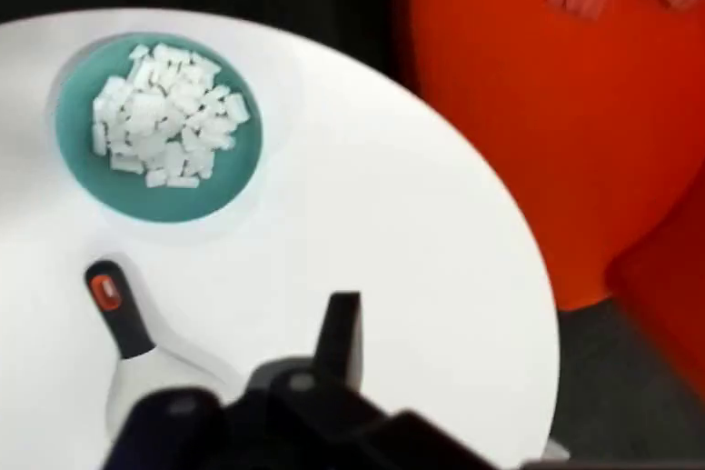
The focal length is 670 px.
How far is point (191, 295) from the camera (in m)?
0.724
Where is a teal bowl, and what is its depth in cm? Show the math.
Position in the image: (159, 205)
Endpoints: (158, 34), (158, 222)
Size in the image = 222 - 34 = 188 px
Physical size: about 17.7 cm
Depth = focal length * physical size / size in the image = 670 * 17.7 / 188 = 63.1 cm
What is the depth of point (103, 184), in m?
0.634
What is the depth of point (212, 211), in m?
0.650
